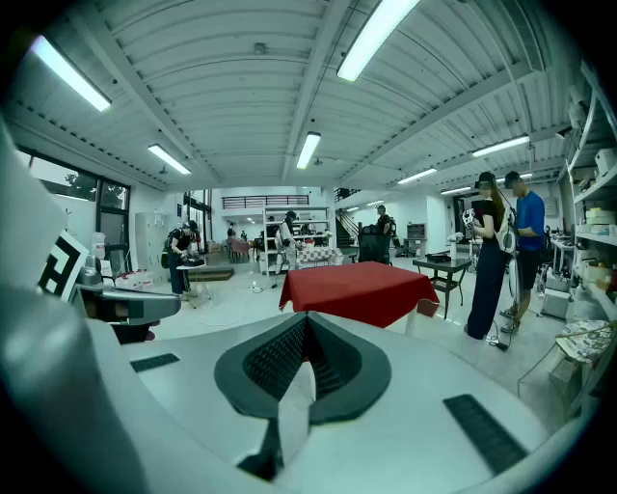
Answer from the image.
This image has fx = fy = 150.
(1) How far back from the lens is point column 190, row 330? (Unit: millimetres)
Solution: The depth is 1299 millimetres.
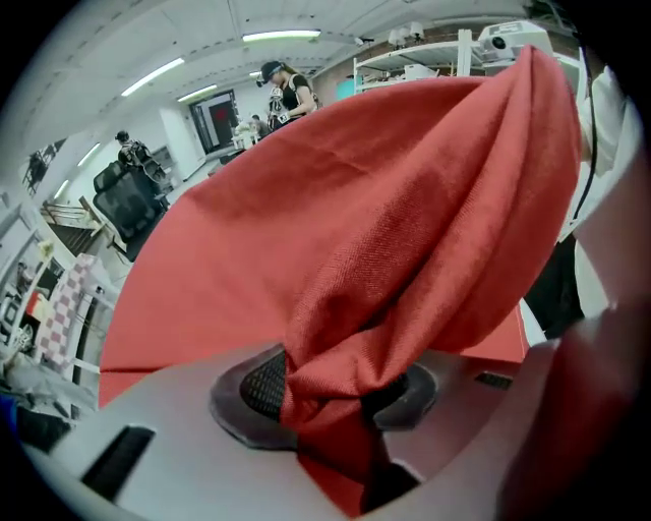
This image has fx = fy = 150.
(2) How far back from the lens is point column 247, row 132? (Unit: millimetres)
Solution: The depth is 1170 millimetres.
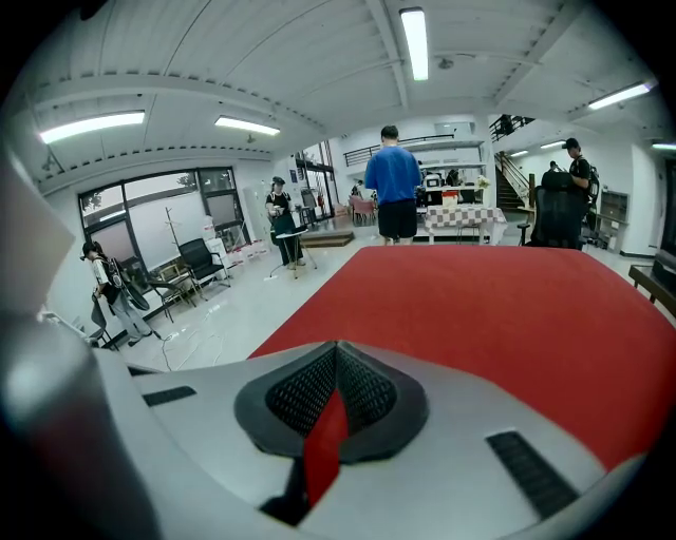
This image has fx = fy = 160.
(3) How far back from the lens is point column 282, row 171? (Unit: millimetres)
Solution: The depth is 4489 millimetres.
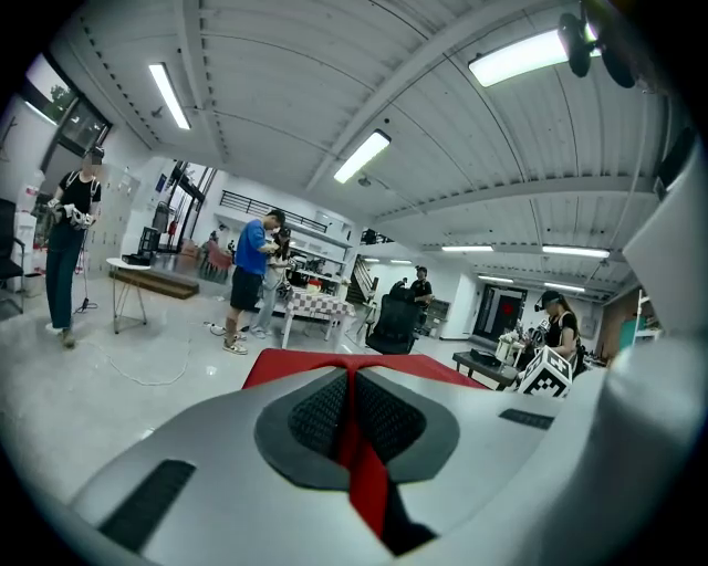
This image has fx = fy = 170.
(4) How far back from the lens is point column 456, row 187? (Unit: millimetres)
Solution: The depth is 2049 millimetres.
